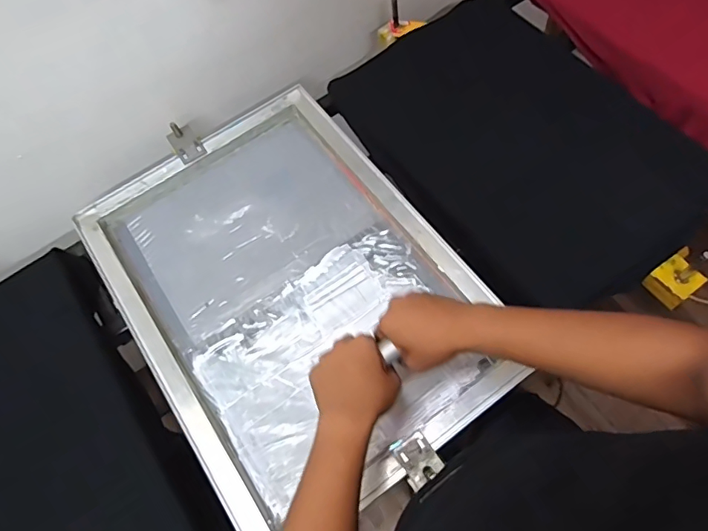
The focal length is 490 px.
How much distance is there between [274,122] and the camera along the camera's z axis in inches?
36.70

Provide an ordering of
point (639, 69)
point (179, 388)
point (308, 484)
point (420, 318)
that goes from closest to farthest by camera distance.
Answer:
1. point (308, 484)
2. point (420, 318)
3. point (179, 388)
4. point (639, 69)

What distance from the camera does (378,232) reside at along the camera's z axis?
0.81 metres

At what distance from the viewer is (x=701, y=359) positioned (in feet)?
1.24

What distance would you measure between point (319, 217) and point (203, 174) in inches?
9.18

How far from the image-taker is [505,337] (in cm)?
50.1

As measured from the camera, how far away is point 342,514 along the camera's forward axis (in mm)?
439

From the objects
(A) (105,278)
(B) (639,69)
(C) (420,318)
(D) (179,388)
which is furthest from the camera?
(B) (639,69)

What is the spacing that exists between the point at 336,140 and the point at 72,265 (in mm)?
519

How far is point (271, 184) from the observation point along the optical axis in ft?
2.88

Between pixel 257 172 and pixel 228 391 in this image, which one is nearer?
pixel 228 391

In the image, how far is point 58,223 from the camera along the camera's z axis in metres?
1.09

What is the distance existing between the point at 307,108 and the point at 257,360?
471 mm

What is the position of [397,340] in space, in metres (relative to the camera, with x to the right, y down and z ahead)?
(0.051, 0.088, 0.563)

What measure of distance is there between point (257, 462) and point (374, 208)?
43.0cm

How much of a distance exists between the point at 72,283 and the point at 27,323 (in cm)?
9.9

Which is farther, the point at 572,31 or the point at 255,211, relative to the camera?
the point at 572,31

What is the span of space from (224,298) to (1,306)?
409 mm

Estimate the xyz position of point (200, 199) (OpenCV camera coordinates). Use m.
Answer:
(-0.265, -0.114, 0.885)

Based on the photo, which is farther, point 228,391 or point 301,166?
point 301,166

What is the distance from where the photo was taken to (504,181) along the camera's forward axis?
116.7 centimetres

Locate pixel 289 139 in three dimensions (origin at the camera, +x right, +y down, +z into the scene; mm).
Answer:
(-115, -230, 916)

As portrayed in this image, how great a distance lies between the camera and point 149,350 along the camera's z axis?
74.6 cm
